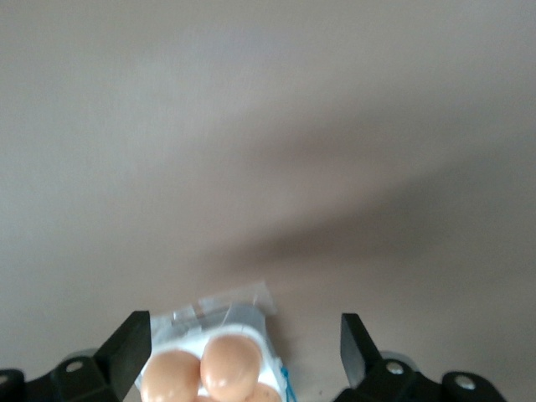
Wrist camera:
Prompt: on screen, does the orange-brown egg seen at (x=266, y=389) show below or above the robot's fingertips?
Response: Below.

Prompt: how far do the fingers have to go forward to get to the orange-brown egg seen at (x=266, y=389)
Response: Approximately 5.9cm.

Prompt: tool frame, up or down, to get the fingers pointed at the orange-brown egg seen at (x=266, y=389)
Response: Down.

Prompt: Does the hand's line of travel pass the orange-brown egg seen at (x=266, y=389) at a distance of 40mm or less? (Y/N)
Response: N

